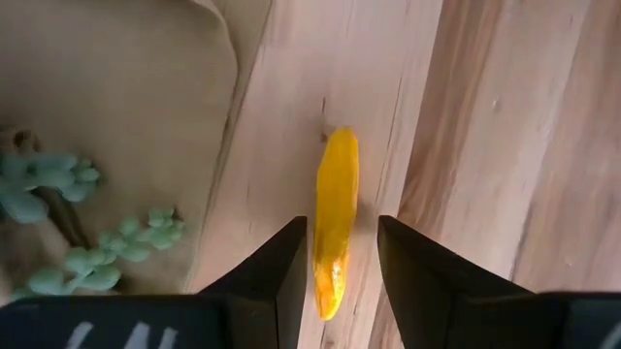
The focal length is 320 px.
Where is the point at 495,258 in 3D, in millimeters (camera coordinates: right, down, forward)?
(63, 29, 110)

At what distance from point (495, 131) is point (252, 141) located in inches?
3.20

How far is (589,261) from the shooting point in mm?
107

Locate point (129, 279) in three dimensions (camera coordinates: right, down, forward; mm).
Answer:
(-68, 38, 114)

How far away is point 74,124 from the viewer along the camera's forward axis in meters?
0.109

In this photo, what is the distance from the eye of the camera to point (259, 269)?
0.222ft

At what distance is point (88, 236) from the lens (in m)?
0.114

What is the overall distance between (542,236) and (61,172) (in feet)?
0.515

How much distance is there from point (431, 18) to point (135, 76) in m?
0.099

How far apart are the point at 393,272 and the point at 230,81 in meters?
0.079

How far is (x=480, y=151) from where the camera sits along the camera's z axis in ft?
0.342

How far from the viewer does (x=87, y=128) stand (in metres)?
0.109

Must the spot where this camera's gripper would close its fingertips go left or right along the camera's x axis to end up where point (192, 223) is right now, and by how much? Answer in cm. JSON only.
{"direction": "left", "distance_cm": 5.5}

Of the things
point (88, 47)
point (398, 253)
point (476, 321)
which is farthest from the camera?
point (88, 47)

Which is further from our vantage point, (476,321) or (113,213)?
(113,213)

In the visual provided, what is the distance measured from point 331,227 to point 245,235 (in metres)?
0.035

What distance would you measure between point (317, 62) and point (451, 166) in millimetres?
57

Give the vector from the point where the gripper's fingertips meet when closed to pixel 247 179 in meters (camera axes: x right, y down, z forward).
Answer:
(-0.035, -0.017, 0.003)

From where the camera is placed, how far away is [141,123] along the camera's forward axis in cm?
10.8

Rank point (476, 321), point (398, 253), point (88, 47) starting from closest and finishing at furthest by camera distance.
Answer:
1. point (476, 321)
2. point (398, 253)
3. point (88, 47)

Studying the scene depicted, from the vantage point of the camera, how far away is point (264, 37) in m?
0.103

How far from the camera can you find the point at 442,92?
0.102m

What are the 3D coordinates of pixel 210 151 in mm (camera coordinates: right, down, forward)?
(-37, -8, 109)

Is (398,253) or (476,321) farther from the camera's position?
(398,253)

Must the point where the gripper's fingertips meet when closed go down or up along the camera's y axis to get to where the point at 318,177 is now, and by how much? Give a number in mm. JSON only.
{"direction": "up", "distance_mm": 18}

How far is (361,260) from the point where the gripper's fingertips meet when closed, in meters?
0.014

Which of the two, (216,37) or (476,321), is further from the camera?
(216,37)
